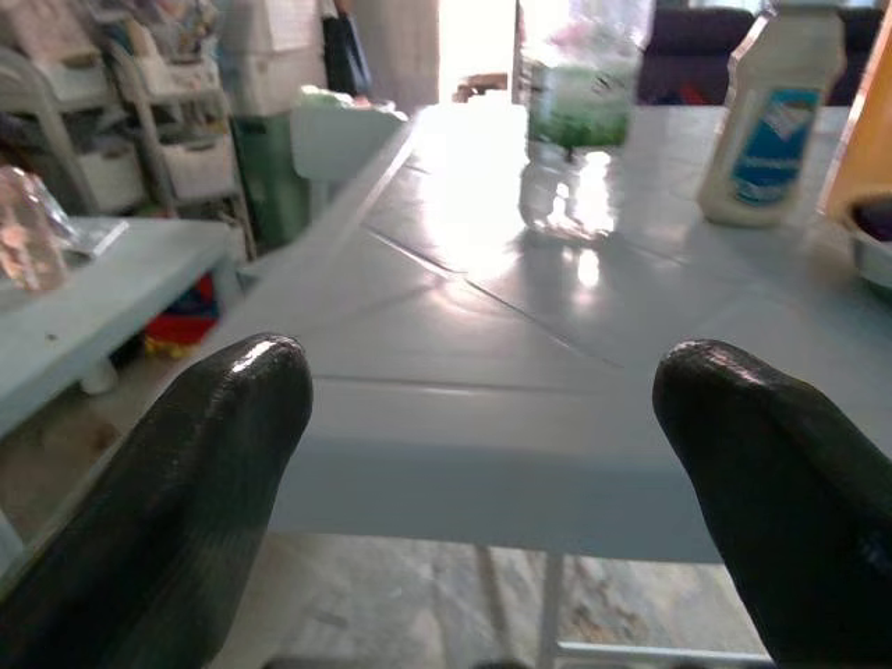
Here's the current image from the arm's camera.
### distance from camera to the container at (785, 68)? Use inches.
12.3

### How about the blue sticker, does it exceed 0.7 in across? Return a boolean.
True

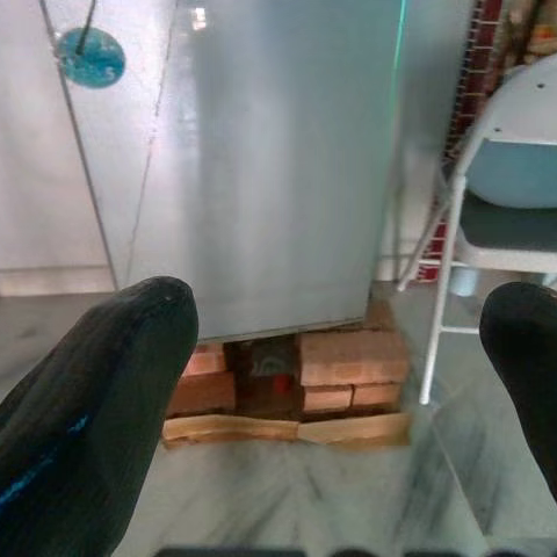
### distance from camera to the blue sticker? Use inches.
23.5

